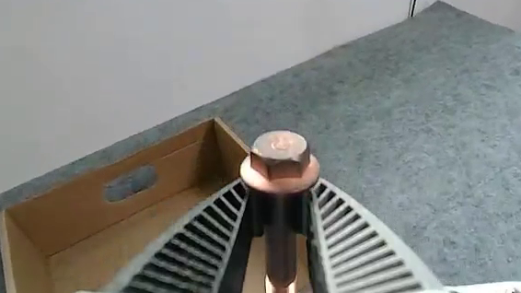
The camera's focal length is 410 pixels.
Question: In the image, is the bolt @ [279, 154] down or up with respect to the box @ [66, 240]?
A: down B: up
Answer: B

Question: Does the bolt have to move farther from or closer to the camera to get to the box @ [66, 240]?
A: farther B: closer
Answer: A

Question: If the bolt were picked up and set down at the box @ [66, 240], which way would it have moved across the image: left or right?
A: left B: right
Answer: A

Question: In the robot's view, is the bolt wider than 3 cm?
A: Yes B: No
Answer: B

